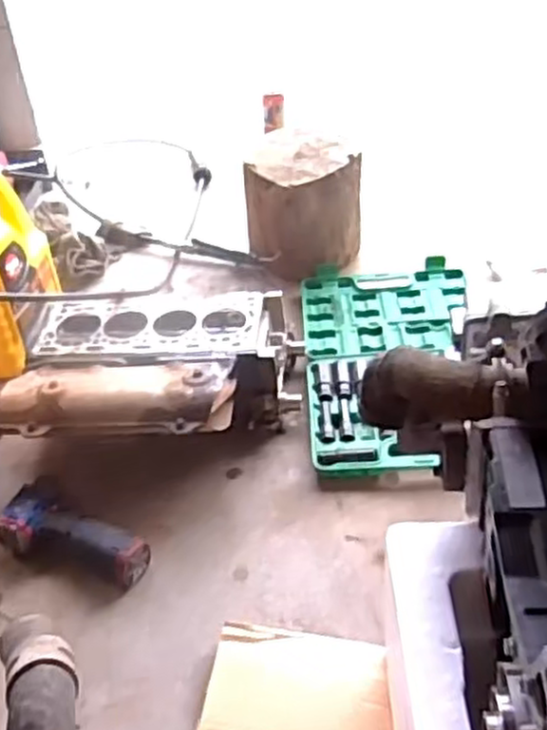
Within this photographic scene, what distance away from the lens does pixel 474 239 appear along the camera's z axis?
141.5cm

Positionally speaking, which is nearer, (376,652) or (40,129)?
(376,652)

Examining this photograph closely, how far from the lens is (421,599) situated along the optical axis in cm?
68.1

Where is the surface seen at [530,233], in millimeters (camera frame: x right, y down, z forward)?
(487, -251, 1406)

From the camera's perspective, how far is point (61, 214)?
1590 mm

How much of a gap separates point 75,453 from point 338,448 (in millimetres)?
377

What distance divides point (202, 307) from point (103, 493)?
0.303 m

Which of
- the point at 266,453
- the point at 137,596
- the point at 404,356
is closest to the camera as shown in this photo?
the point at 404,356

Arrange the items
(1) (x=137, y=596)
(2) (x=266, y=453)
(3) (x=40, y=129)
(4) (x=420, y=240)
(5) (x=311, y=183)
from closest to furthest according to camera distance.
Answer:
(1) (x=137, y=596)
(2) (x=266, y=453)
(5) (x=311, y=183)
(4) (x=420, y=240)
(3) (x=40, y=129)

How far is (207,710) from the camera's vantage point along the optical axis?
0.787 metres

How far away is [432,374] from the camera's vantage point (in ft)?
1.907

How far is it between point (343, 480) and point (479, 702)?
43.2cm

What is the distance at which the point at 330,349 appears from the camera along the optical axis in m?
1.196

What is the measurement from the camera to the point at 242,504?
1010mm

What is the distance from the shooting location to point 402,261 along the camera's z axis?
1.386 m

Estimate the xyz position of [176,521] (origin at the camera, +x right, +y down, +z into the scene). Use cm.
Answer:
(-13.0, 20.6, 100.2)

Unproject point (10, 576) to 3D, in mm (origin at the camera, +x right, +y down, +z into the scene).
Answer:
(-329, 263, 941)

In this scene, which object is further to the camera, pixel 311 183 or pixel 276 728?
pixel 311 183

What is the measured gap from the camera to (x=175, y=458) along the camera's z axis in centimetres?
106.7

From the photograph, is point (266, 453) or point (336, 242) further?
point (336, 242)

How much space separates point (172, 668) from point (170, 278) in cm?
76.0

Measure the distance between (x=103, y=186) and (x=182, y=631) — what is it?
1117 millimetres

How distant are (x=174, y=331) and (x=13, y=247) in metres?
0.327
